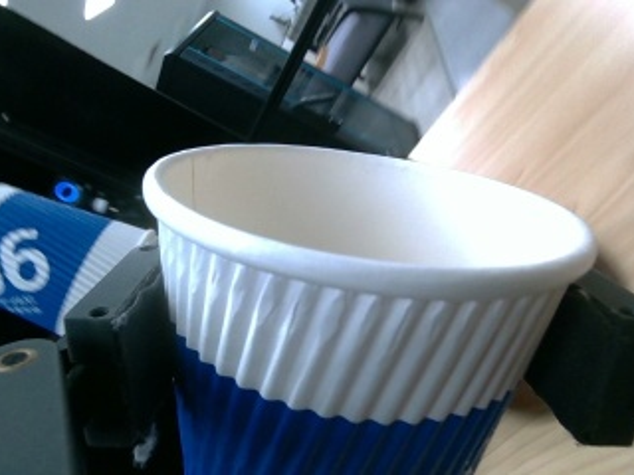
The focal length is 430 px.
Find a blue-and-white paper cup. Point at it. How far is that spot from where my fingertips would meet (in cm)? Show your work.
Where the fingertips would meet: at (339, 262), depth ≈ 11.2 cm
Blue-and-white paper cup: at (22, 250), depth ≈ 21.5 cm
Ahead = object depth - fingertip depth = 21.5 - 11.2 = 10.3 cm
Right of the fingertips ≈ -15.1 cm
Down from the fingertips ≈ 0.0 cm
Distance = √(ahead² + right² + down²) = √(10.3² + (-15.1)² + 0.0²) = 18.3 cm
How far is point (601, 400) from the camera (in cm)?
6.5
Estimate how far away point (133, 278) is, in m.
0.077
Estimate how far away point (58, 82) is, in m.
1.217
